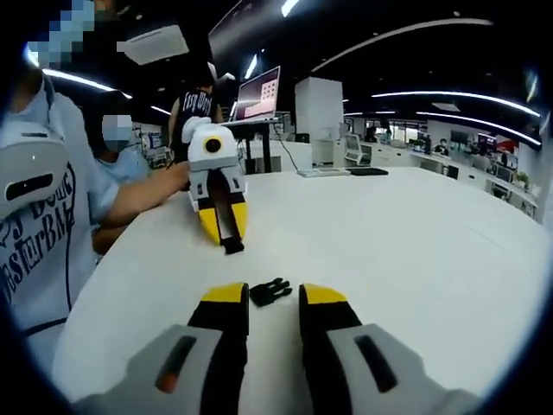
Out of pixel (309, 137) and pixel (255, 62), closest to the camera is pixel (255, 62).
Of the two, pixel (193, 138) and pixel (166, 172), the farther is pixel (166, 172).
The camera's distance to pixel (129, 212) comes out to 27.8 cm.
Relative to the camera, pixel (271, 83) sits at a depth of 62.4 cm.
